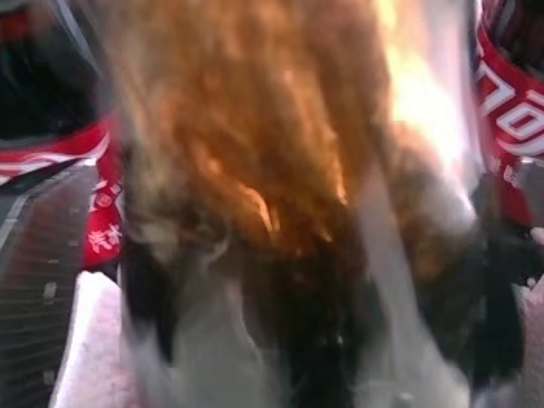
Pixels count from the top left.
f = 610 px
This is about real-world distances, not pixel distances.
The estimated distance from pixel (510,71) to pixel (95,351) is 8 centimeters.
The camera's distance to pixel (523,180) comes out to 10 centimeters.
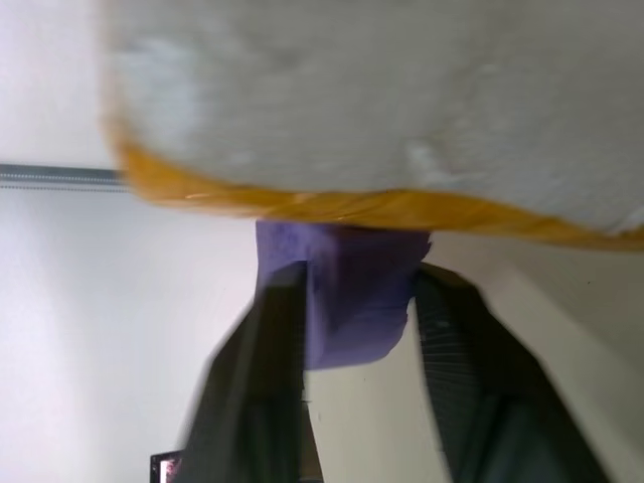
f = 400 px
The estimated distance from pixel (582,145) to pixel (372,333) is 6 centimeters.
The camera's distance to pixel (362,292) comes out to 9 centimeters.
